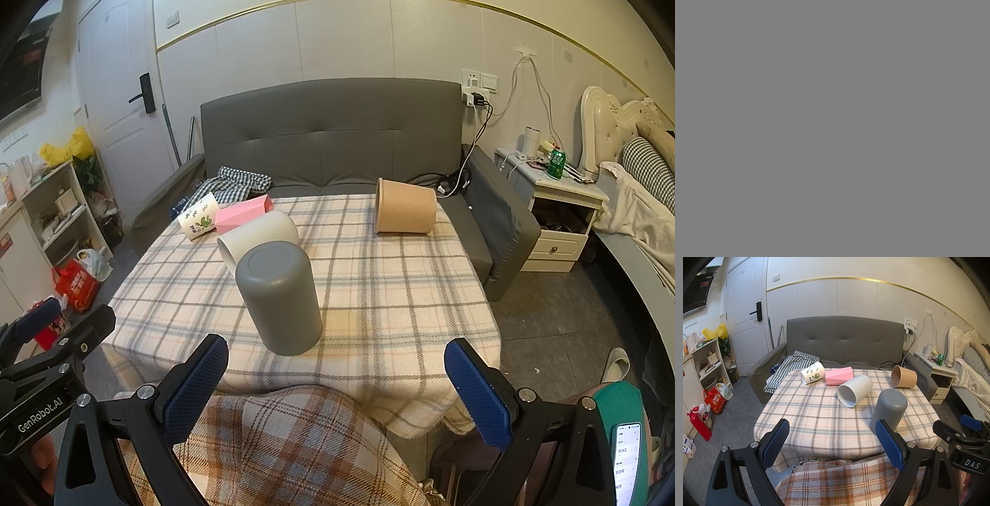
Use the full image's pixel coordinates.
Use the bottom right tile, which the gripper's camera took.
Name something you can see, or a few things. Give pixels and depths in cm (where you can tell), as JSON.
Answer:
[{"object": "leaf-print cup", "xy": [812, 375], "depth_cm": 42.1}, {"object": "pink faceted cup", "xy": [838, 376], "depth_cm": 40.4}, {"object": "brown paper cup", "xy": [903, 379], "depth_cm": 37.5}, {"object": "white cup", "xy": [854, 390], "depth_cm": 30.7}, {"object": "plaid-covered table", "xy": [817, 419], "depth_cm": 30.3}, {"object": "checked cloth", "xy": [790, 370]}]

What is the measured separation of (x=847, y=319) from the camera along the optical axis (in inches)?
36.03

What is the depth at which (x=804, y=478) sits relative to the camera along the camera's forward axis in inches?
5.86

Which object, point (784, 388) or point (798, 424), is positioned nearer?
point (798, 424)

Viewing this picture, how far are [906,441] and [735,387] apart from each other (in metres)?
2.006

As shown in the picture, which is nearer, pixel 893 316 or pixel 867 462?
pixel 867 462

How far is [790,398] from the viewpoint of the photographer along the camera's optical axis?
37.5cm

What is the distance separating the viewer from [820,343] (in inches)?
40.87

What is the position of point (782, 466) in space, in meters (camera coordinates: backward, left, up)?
(-0.262, 0.140, -0.223)

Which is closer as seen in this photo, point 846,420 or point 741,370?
point 846,420

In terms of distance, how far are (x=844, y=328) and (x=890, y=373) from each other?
65.6 cm

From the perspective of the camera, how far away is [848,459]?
0.230m

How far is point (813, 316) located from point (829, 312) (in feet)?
0.558

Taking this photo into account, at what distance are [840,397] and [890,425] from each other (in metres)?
0.175

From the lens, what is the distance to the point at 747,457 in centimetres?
5.2

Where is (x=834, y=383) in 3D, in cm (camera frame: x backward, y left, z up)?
(-41.7, -0.8, 1.7)

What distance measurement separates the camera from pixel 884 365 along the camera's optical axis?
3.361 ft

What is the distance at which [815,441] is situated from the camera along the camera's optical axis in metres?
0.248
